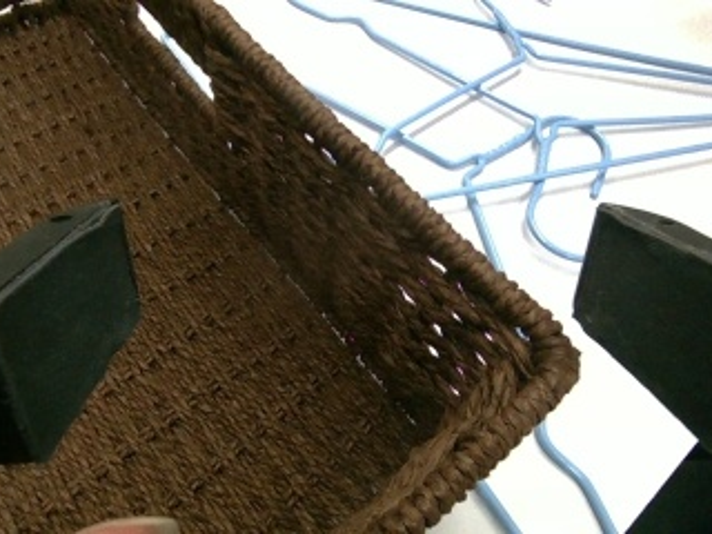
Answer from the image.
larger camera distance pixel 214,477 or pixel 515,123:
pixel 515,123
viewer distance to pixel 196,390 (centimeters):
19.9
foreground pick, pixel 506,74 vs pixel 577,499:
pixel 577,499
